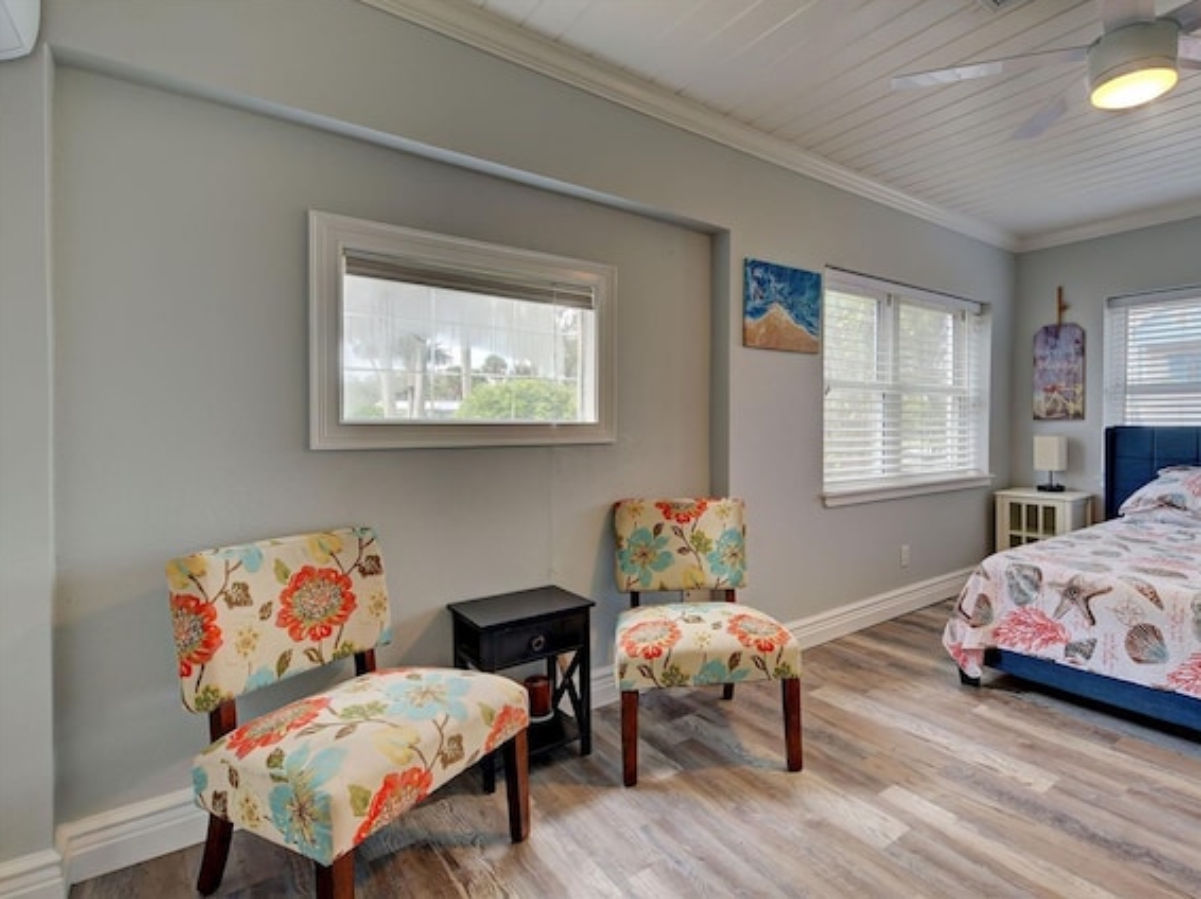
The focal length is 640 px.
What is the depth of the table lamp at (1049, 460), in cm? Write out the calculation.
Edges: (1049, 435), (1049, 492)
Actual size ≈ 38.3 cm
Apparent size = 492 - 435 = 57 px
Distance = focal length × actual size / apparent size = 640 × 38.3 / 57 = 430.0 cm
